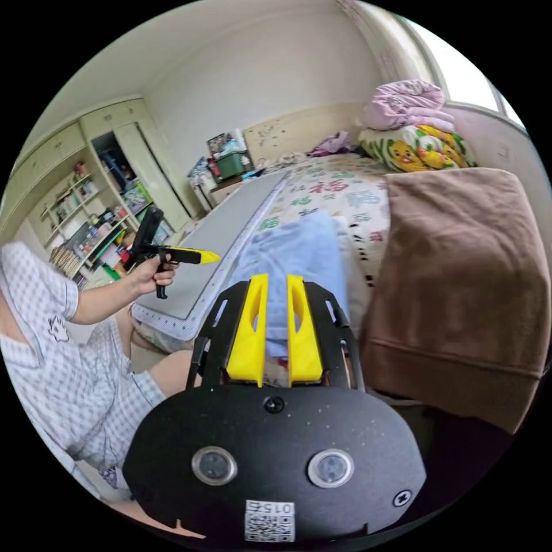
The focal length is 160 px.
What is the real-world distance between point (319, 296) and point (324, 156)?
5.834 ft

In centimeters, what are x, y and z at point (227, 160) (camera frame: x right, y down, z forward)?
(-61.3, -146.9, 161.0)

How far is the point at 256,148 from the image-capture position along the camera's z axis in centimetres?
162.9

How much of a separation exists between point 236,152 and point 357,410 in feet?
7.383

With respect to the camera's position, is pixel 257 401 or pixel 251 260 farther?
pixel 251 260

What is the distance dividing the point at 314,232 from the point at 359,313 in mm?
167

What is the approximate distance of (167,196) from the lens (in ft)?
6.382

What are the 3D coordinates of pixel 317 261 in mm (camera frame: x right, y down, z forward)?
(63, -30, 248)

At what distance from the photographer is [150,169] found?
5.180 feet

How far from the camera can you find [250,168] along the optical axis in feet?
5.784

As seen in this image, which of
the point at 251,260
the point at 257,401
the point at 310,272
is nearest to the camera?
the point at 257,401

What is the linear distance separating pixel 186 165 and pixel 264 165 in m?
1.415

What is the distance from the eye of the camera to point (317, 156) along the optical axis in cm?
135.3

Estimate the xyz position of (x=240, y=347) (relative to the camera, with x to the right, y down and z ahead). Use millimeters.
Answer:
(-17, 31, 69)

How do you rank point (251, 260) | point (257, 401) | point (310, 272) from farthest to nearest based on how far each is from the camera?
point (251, 260) → point (310, 272) → point (257, 401)

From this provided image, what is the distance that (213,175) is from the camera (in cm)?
182.1

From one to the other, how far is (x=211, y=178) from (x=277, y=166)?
1.008 m

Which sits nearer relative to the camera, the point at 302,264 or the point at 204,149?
the point at 302,264

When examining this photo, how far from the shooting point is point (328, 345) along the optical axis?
0.069m

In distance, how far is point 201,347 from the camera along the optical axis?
0.223 ft

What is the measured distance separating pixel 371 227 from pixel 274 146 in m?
1.915

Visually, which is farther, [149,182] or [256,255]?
[149,182]

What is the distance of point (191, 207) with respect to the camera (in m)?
2.367
